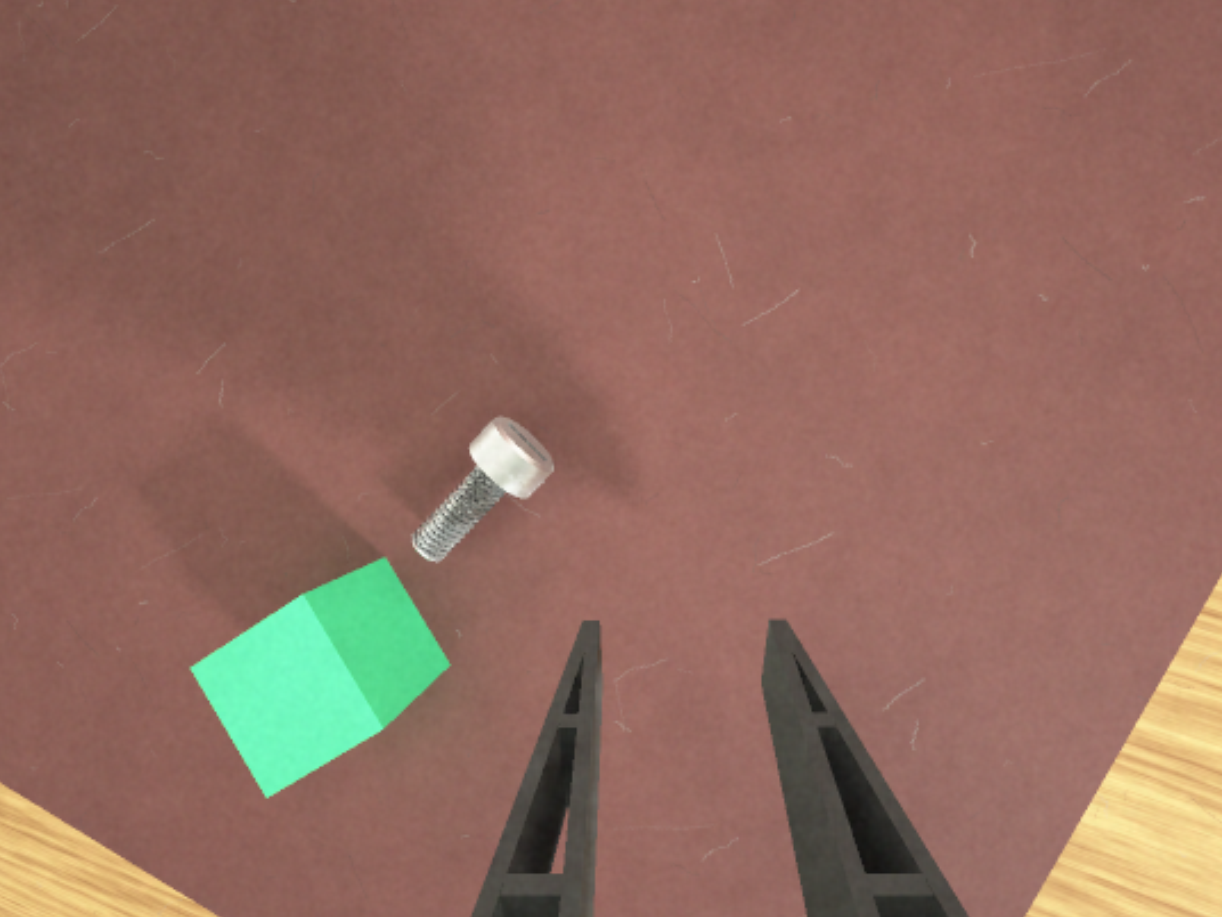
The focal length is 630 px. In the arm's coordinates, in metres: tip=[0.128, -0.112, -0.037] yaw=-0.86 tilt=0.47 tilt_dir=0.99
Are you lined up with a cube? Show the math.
Cube: at (322, 674)
Going straight down, the gripper lands at: (691, 598)
Error right in the picture ≈ -0.078 m
Error up in the picture ≈ -0.009 m
Picture right, in the arm's axes = (cos(yaw), sin(yaw)) = (cos(-0.86), sin(-0.86)) = (0.652, -0.758)
Picture up, in the arm's axes = (-sin(yaw), cos(yaw)) = (0.758, 0.652)
Move = error right × picture right + error up × picture up = -0.078 × (0.652, -0.758) + (-0.009) × (0.758, 0.652) = (-0.058, 0.053) m
New position = tip + move = (0.128, -0.112) + (-0.058, 0.053) = (0.070, -0.059) m
Distance to move = √((-0.058)² + 0.053²) = 0.079 m
Lined up (within 0.02 m)? 0.079 ≥ 0.02, so no
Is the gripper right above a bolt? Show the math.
Bolt: at (484, 489)
Going straight down, the gripper lands at: (691, 598)
Error right in the picture ≈ -0.048 m
Error up in the picture ≈ 0.028 m
Picture right, in the arm's axes = (cos(yaw), sin(yaw)) = (cos(-0.86), sin(-0.86)) = (0.652, -0.758)
Picture up, in the arm's axes = (-sin(yaw), cos(yaw)) = (0.758, 0.652)
Move = error right × picture right + error up × picture up = -0.048 × (0.652, -0.758) + 0.028 × (0.758, 0.652) = (-0.010, 0.055) m
New position = tip + move = (0.128, -0.112) + (-0.010, 0.055) = (0.118, -0.057) m
Distance to move = √((-0.010)² + 0.055²) = 0.056 m
Lined up (within 0.02 m)? 0.056 ≥ 0.02, so no
